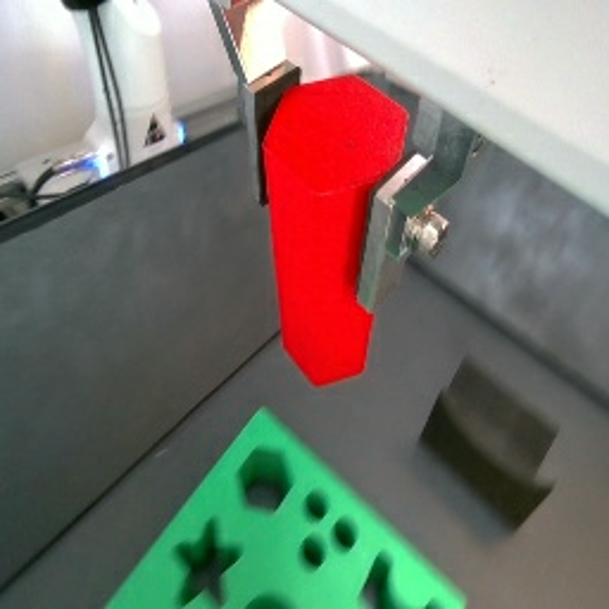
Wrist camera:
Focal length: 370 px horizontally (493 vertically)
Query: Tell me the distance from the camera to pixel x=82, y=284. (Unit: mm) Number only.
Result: 377
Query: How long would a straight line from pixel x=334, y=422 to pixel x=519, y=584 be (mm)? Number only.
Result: 223
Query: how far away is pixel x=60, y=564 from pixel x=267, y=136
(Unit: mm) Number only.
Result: 381
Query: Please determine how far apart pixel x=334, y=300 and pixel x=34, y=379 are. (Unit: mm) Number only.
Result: 334
